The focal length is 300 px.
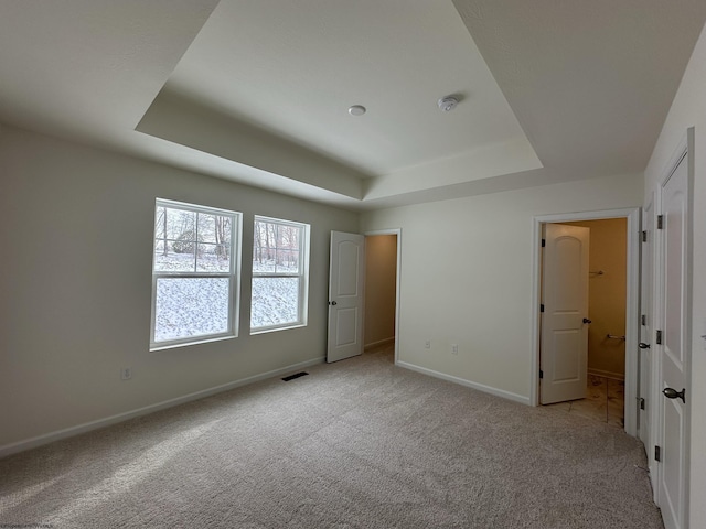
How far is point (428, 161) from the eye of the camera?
348cm

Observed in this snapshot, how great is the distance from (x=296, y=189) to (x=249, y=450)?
2739mm

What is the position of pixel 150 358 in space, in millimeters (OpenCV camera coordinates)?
(-1963, 915, 2861)

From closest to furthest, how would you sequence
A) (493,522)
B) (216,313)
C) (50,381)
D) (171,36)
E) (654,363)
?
1. (171,36)
2. (493,522)
3. (654,363)
4. (50,381)
5. (216,313)

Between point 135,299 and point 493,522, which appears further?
point 135,299

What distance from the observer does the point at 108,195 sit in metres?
2.61

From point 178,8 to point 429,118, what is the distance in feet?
6.23

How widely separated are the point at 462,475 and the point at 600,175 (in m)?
3.01

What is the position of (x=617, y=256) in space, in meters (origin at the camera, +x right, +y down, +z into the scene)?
(3.72, -0.12, 4.15)

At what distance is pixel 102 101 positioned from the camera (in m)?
1.84

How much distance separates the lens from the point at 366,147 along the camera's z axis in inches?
123

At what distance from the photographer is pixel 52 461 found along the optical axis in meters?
2.12

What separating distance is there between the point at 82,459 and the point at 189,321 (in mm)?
1342

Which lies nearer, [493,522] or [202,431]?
[493,522]

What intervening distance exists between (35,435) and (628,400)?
5.00 m

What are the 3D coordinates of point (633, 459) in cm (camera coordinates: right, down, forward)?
(217, 150, 228)

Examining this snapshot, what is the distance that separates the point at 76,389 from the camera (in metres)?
2.47

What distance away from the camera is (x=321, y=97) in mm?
2223

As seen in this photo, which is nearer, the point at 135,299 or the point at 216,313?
the point at 135,299

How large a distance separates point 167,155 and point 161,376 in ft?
6.98

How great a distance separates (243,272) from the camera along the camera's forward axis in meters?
3.57

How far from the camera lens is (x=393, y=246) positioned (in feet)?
20.6

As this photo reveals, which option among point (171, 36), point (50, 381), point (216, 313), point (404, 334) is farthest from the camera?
point (404, 334)
